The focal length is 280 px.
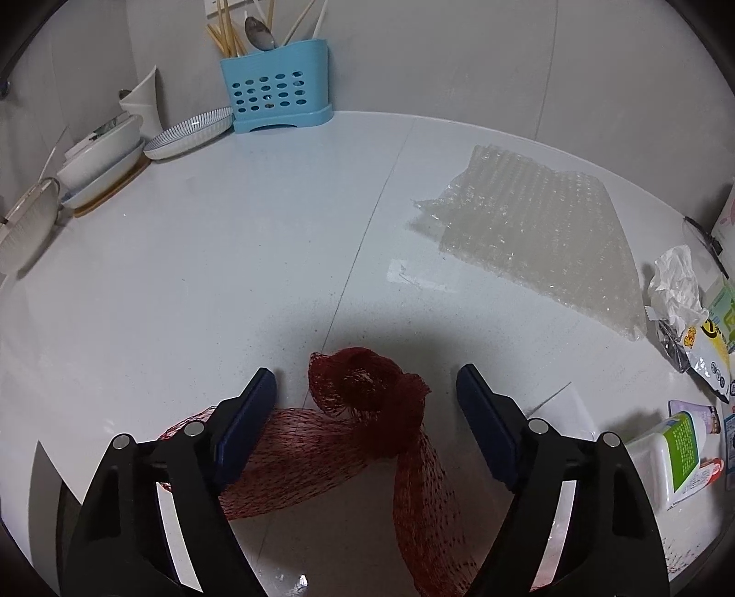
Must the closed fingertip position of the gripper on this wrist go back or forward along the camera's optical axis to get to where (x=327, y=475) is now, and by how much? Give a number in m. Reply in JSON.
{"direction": "back", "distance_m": 0.035}

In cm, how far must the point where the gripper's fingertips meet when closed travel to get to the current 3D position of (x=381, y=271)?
6.3

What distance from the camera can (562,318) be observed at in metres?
0.139

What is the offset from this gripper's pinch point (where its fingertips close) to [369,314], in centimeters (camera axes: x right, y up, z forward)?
(0.2, 2.8, 1.4)

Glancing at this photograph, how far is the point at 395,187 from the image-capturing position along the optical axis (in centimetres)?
22.1

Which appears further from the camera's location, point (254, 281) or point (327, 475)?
point (254, 281)

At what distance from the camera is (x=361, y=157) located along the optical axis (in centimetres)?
26.1

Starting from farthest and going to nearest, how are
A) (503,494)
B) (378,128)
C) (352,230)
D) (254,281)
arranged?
(378,128) > (352,230) > (254,281) > (503,494)

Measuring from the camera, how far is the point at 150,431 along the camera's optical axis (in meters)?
0.103

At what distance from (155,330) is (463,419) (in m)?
0.180

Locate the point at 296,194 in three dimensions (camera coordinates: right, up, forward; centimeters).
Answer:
(-5.8, 9.1, 22.0)

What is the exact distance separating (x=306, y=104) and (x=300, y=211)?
0.771 feet

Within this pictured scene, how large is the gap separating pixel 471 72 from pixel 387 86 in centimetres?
12.7

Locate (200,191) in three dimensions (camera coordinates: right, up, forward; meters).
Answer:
(-0.172, 0.115, 0.242)

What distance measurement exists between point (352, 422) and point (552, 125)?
1.547 feet

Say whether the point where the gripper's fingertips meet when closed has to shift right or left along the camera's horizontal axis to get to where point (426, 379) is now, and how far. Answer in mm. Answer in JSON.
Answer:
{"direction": "right", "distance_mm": 28}

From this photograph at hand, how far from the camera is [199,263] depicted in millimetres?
175

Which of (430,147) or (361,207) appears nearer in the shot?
(361,207)

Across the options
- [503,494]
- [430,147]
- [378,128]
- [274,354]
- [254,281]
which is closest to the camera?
[503,494]

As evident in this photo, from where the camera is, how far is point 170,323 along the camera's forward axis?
14.4 cm

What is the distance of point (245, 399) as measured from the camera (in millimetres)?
83

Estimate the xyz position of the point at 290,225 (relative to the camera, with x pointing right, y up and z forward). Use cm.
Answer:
(-5.4, 5.5, 19.4)

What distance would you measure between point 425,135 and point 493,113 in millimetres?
138

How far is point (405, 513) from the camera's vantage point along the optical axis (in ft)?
0.276

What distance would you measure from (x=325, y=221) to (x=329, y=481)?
6.41 inches

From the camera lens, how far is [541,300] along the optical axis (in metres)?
0.148
